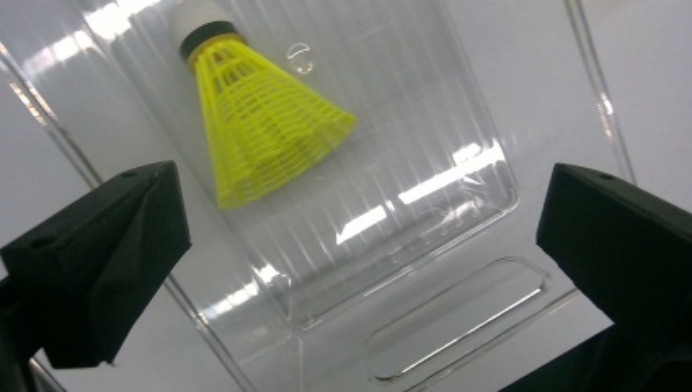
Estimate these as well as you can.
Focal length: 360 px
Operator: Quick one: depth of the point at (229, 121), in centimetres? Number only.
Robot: 12.7
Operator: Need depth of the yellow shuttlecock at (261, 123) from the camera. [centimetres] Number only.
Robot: 12.2
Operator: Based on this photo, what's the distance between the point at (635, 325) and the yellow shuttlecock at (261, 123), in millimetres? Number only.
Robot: 114
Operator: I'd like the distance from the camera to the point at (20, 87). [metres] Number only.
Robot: 0.155
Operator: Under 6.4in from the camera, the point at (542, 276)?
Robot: No
